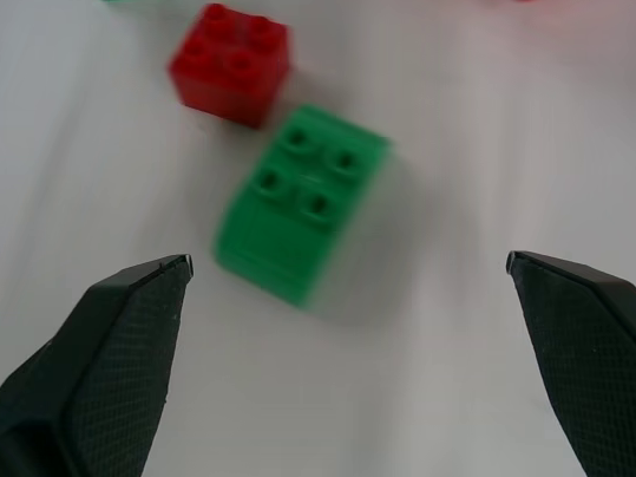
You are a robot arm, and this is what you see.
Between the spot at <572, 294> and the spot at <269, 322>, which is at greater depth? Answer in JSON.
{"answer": "spot at <269, 322>"}
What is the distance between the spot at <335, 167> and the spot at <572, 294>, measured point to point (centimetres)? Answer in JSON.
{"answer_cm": 7.9}
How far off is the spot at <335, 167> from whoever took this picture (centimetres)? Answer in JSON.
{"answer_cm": 14.1}
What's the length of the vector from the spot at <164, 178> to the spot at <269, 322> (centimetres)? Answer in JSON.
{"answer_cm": 6.2}
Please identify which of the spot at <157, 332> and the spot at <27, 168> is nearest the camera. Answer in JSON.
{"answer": "spot at <157, 332>"}
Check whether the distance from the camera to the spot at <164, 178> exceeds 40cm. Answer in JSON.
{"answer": false}
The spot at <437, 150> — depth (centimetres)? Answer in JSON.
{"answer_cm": 16.3}
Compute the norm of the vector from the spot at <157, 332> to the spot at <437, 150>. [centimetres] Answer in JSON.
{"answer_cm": 11.5}
